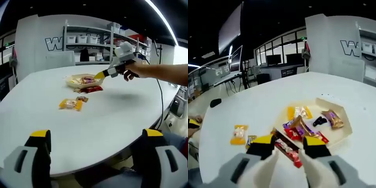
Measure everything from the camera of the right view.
- Is the red wrapped bar at pixel <289, 151> nearer the camera than the spot at <342, 105> is?
A. Yes
B. No
- A.
- What depth would a depth sensor at the camera report for the tray at pixel <346, 135>?
A. 12.8 centimeters
B. 19.2 centimeters
- A.
- how much further back is the spot at <301, 34> compared to the spot at <355, 71>
A. 441.1 centimeters
B. 136.7 centimeters
C. 245.6 centimeters
D. 76.1 centimeters
- B.
- How far are the spot at <325, 83> and the tray at pixel <346, 135> from each other?
A. 49.5 centimeters
B. 87.4 centimeters
- A.
- How far into the scene is the spot at <239, 63>, counting from the camera?
A. 57.5 centimeters
B. 36.7 centimeters
C. 140.6 centimeters
D. 89.9 centimeters
- A.
- Estimate how far from the lens the spot at <325, 83> is.
A. 222.4 centimeters
B. 55.2 centimeters
C. 110.8 centimeters
- B.
- How much distance separates the camera from the spot at <321, 59>?
A. 205.2 centimeters
B. 991.8 centimeters
C. 93.3 centimeters
D. 451.1 centimeters
- A.
